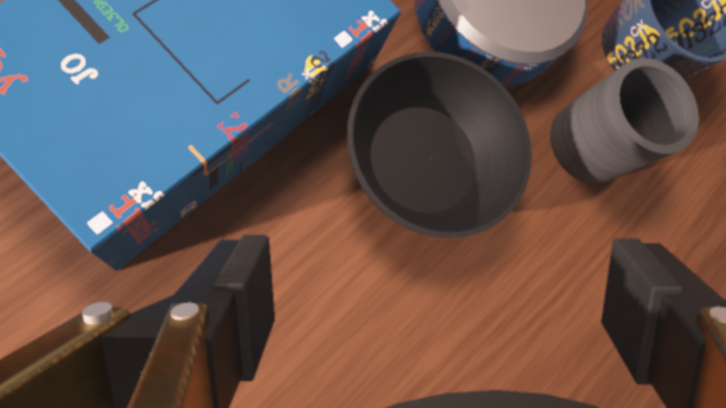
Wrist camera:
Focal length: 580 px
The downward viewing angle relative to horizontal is 71 deg.
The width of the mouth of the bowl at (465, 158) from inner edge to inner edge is 3 inches.
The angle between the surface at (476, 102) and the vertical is 30 deg.
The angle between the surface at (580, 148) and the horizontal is 89 deg.
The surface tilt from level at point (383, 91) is 61 deg.
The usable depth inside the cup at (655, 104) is 2 inches.
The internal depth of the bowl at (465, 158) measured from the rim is 1 inch.
